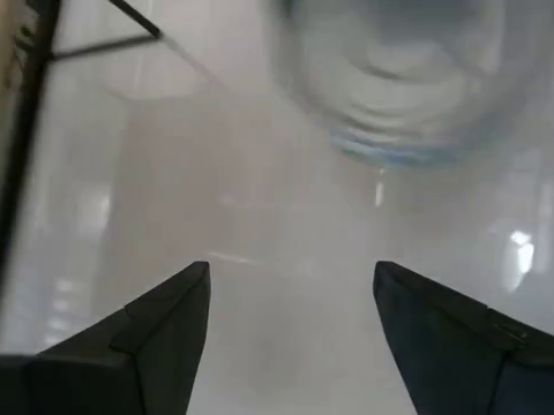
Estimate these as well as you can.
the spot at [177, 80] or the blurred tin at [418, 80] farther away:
the spot at [177, 80]
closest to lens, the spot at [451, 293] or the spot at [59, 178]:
the spot at [451, 293]
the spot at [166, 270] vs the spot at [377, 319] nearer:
the spot at [377, 319]
